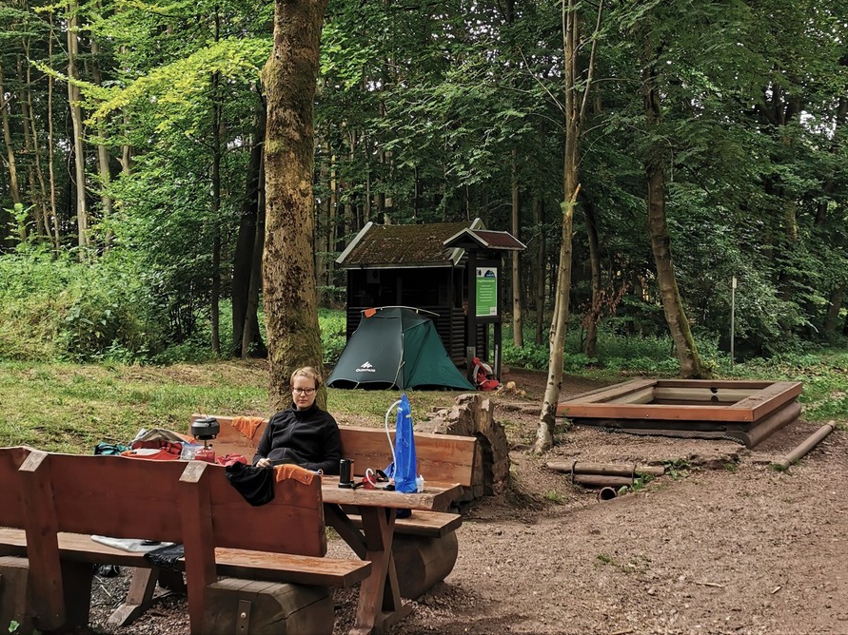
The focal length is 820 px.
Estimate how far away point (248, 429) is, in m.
5.750
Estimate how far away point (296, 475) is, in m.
3.555
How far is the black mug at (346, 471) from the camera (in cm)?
433.6
